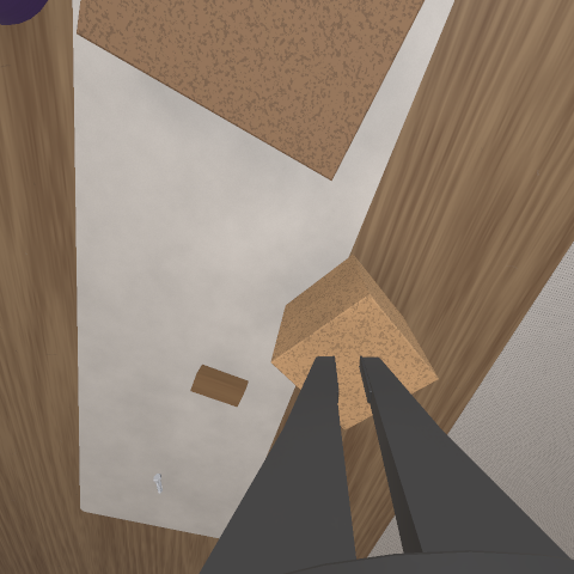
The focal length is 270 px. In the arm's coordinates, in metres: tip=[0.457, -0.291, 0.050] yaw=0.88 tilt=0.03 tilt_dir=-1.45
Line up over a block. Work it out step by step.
Block: at (219, 385)
Where the gripper would land: (333, 265)
Gap right in the picture ≈ -0.100 m
Gap up in the picture ≈ -0.115 m
Picture right, in the arm's axes = (cos(yaw), sin(yaw)) = (cos(0.88), sin(0.88)) = (0.637, 0.771)
Picture up, in the arm's axes = (-sin(yaw), cos(yaw)) = (-0.771, 0.637)
Move = gap right · picture right + gap up · picture up = -0.100 · (0.637, 0.771) + (-0.115) · (-0.771, 0.637) = (0.025, -0.150) m
Goal = tip + move = (0.457, -0.291) + (0.025, -0.150) = (0.482, -0.441) m
Distance to move = √(0.025² + (-0.150)²) = 0.152 m
Lined up to begin with (within 0.02 m)? 0.152 ≥ 0.02, so no
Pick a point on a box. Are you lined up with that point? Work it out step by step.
Box: at (348, 335)
Where the gripper would land: (333, 265)
Gap right in the picture ≈ 0.006 m
Gap up in the picture ≈ -0.015 m
Picture right, in the arm's axes = (cos(yaw), sin(yaw)) = (cos(0.88), sin(0.88)) = (0.637, 0.771)
Picture up, in the arm's axes = (-sin(yaw), cos(yaw)) = (-0.771, 0.637)
Move = gap right · picture right + gap up · picture up = 0.006 · (0.637, 0.771) + (-0.015) · (-0.771, 0.637) = (0.015, -0.005) m
Goal = tip + move = (0.457, -0.291) + (0.015, -0.005) = (0.472, -0.296) m
Distance to move = √(0.015² + (-0.005)²) = 0.016 m
Lined up (within 0.02 m)? 0.016 < 0.02, so yes
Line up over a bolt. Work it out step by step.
Bolt: at (159, 483)
Where the gripper would land: (333, 265)
Gap right in the picture ≈ -0.195 m
Gap up in the picture ≈ -0.277 m
Picture right, in the arm's axes = (cos(yaw), sin(yaw)) = (cos(0.88), sin(0.88)) = (0.637, 0.771)
Picture up, in the arm's axes = (-sin(yaw), cos(yaw)) = (-0.771, 0.637)
Move = gap right · picture right + gap up · picture up = -0.195 · (0.637, 0.771) + (-0.277) · (-0.771, 0.637) = (0.089, -0.327) m
Goal = tip + move = (0.457, -0.291) + (0.089, -0.327) = (0.546, -0.618) m
Distance to move = √(0.089² + (-0.327)²) = 0.339 m
Lined up to begin with (within 0.02 m)? 0.339 ≥ 0.02, so no
